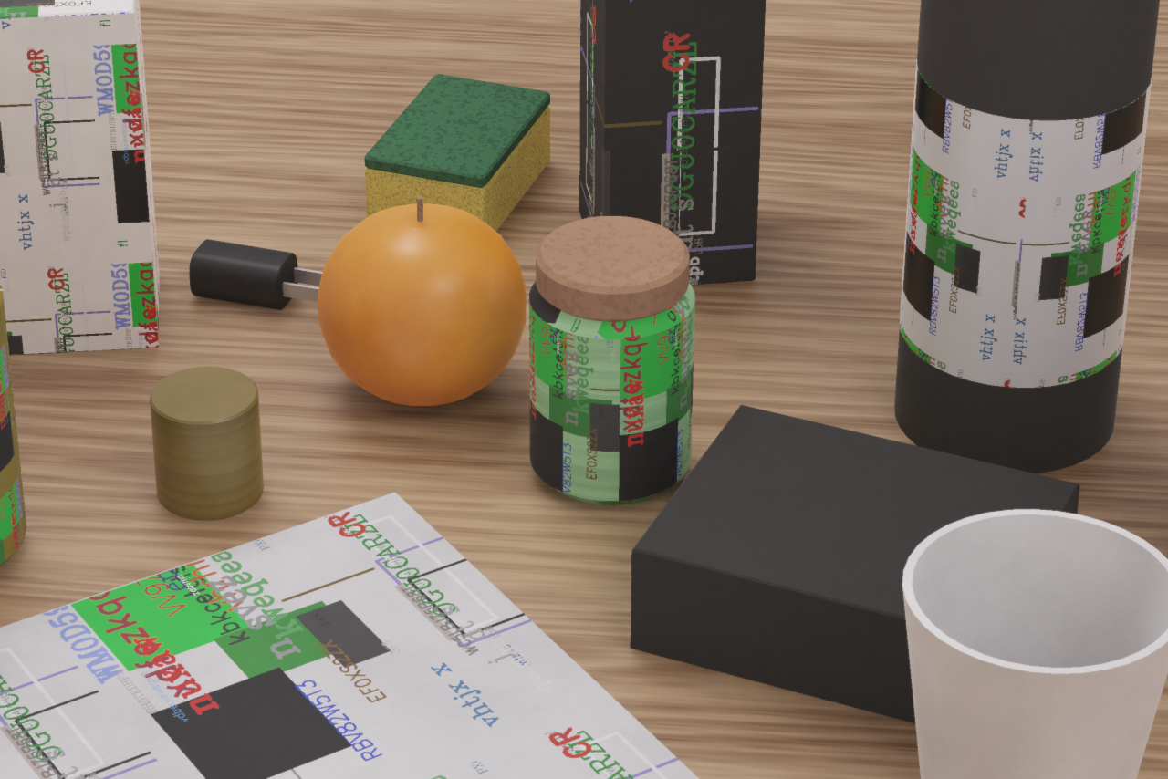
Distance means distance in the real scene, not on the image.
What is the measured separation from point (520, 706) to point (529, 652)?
3.2 centimetres

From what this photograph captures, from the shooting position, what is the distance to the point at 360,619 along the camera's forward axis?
3.963 feet

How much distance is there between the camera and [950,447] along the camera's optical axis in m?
1.295

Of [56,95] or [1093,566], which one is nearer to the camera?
[1093,566]

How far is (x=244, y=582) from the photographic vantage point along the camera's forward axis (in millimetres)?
1228

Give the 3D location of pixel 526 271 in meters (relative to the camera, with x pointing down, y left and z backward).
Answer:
(-0.051, 0.025, -1.424)

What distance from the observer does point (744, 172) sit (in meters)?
1.389

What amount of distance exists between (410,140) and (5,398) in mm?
301

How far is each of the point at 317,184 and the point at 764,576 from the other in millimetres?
411

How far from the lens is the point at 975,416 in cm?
128.2

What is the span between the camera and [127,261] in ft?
4.413

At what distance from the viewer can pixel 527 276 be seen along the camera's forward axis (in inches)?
55.92

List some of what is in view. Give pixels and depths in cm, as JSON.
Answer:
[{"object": "sponge", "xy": [462, 149], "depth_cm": 144.2}, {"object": "cylinder", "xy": [206, 442], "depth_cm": 124.3}]

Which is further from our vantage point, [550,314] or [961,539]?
[550,314]

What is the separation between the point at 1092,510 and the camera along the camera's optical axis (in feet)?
4.171

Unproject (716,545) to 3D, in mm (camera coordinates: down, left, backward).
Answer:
(55, -47, -1172)

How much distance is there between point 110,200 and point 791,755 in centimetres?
38.0

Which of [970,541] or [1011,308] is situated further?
[1011,308]
